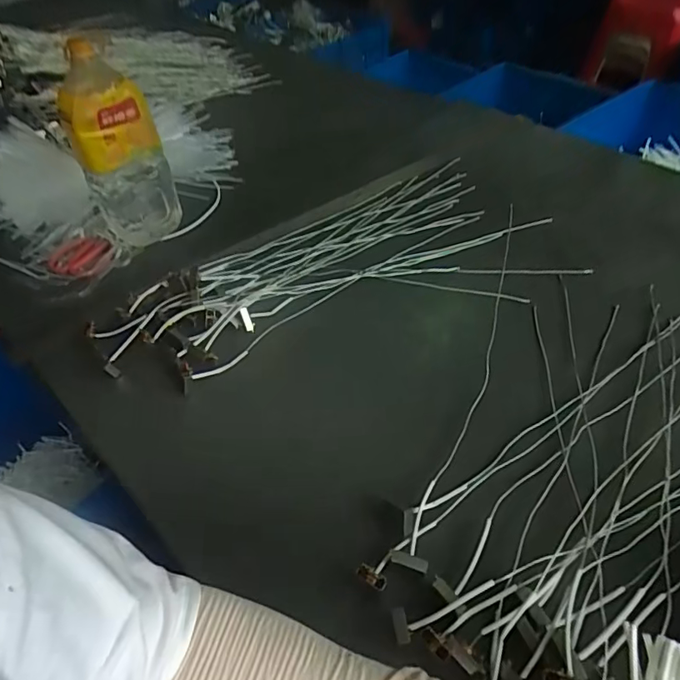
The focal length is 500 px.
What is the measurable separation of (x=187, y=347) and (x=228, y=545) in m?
0.242

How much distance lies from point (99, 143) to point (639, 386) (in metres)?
0.739

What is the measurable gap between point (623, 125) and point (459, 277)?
39.91 inches

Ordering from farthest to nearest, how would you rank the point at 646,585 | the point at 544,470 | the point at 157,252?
the point at 157,252 > the point at 544,470 > the point at 646,585

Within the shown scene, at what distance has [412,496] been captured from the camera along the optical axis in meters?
0.511

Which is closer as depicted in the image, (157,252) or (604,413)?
(604,413)

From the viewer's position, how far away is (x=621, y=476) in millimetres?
498

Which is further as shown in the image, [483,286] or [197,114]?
[197,114]

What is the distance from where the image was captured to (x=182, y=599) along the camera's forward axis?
0.315m

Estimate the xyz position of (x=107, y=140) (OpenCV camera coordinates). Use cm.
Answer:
(-30.2, -25.9, 65.6)

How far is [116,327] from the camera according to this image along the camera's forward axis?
0.664 m

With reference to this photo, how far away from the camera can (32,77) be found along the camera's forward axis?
92.7 centimetres

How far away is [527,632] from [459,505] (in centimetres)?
12.6

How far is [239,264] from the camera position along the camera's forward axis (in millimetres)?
728

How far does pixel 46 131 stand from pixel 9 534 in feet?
2.793

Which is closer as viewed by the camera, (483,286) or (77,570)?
(77,570)

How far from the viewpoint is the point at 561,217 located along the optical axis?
2.731ft

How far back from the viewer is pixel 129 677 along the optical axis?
0.270m

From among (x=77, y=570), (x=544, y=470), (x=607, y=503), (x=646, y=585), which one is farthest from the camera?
(x=544, y=470)

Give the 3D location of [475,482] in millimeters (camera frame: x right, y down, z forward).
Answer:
(141, 149, 527)

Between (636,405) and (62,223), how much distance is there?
86.8cm

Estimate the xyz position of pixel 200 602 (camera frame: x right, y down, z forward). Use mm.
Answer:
(-90, 169, 326)

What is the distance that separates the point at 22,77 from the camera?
0.917 metres
